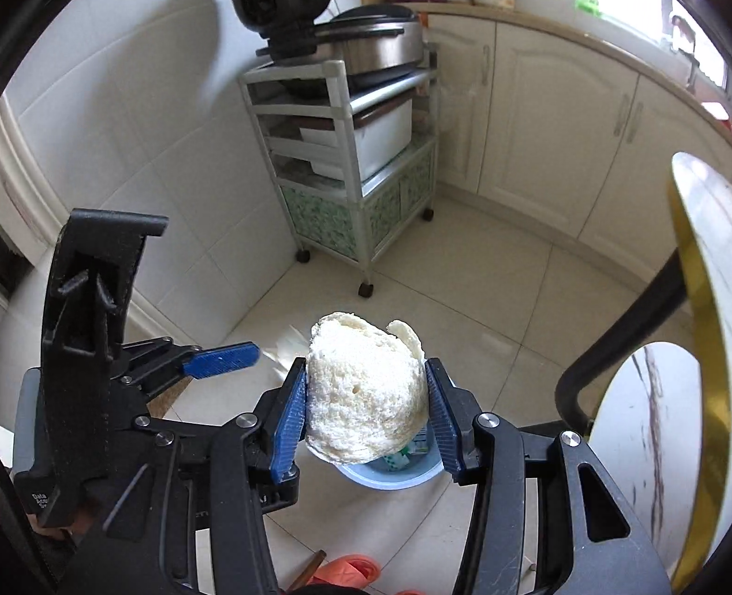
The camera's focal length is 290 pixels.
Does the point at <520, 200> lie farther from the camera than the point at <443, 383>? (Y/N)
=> Y
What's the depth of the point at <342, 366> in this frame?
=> 11.0 cm
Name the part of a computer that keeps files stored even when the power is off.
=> The storage drive (SSD or hard disk)
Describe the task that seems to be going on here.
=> A gripper is holding a white, bread-like lump above a blue container, perhaps to drop it in.
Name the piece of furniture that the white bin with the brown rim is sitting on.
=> A wheeled shelf rack
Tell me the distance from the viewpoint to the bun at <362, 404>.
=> 10.5 cm
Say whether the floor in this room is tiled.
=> Yes, the floor is covered in light-coloured tiles.
